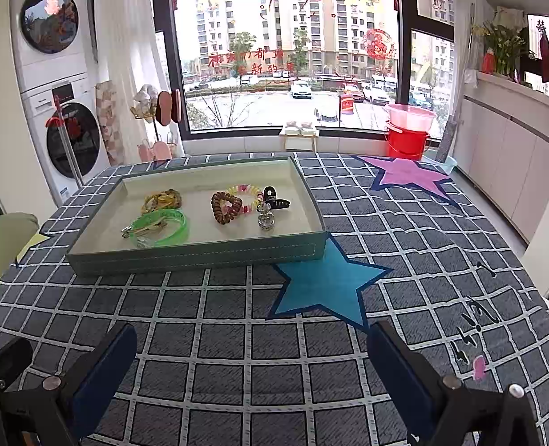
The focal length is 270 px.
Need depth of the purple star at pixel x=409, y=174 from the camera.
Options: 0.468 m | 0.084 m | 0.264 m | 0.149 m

0.468 m

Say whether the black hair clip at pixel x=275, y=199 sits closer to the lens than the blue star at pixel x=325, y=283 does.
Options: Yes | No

No

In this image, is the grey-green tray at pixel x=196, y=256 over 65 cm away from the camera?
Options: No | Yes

No

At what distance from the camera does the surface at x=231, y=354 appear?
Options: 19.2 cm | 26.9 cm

19.2 cm

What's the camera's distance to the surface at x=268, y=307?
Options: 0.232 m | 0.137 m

0.232 m

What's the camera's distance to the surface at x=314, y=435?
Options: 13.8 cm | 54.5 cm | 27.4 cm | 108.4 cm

13.8 cm

